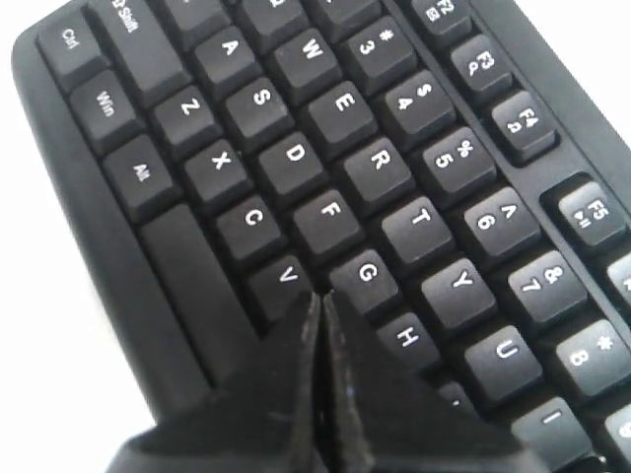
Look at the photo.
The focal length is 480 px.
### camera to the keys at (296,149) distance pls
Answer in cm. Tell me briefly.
Maybe 13.2 cm.

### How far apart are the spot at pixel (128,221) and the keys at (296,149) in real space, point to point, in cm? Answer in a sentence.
I'd say 5.2 cm.

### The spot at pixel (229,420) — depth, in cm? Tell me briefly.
Maybe 6.1 cm.

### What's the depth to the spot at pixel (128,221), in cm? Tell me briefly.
Depth: 13.9 cm.

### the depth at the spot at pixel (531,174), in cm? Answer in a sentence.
The depth is 12.5 cm.

